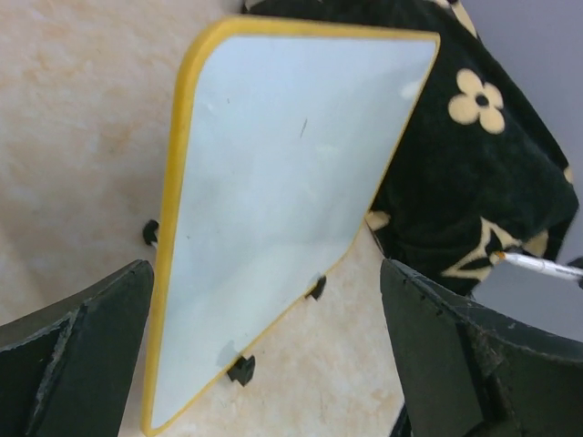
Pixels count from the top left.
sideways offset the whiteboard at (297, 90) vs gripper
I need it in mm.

right 16mm

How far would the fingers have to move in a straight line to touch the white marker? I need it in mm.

233mm

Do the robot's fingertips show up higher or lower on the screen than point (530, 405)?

higher

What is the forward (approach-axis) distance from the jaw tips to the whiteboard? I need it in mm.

101mm

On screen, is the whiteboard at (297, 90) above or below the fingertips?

above

